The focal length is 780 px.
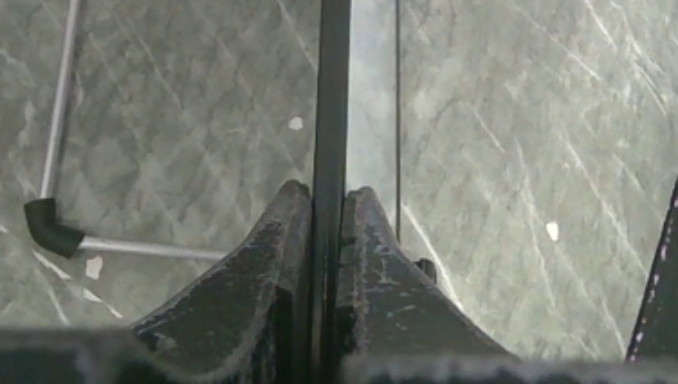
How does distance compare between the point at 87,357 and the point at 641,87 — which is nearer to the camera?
the point at 87,357

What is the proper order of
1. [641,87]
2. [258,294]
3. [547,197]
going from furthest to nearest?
[641,87], [547,197], [258,294]

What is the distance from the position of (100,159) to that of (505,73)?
0.776 feet

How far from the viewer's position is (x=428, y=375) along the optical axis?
0.035 metres

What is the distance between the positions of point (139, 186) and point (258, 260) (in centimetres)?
22.5

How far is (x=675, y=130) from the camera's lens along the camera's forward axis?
20.04 inches

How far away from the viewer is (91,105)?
317mm

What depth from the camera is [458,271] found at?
0.388 m

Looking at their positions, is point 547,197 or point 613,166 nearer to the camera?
point 547,197

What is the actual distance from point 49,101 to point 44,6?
42 millimetres

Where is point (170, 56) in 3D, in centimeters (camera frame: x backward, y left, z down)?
(-34.0, 7.4, -6.0)

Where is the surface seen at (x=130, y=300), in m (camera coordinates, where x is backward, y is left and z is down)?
(-0.306, 0.079, 0.041)

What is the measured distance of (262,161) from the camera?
0.349 metres

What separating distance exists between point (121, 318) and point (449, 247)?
0.163 meters

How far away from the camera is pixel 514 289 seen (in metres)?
0.402

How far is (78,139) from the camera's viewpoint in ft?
1.021

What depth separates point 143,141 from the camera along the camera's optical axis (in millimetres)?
325

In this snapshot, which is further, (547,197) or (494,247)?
(547,197)

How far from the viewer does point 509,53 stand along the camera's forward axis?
448mm

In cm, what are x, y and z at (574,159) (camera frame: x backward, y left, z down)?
(-45.1, -13.8, -1.9)

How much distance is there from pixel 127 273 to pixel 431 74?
19.2 cm

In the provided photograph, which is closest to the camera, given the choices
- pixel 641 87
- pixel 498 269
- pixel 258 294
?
pixel 258 294

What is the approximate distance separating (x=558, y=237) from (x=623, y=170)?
78 millimetres
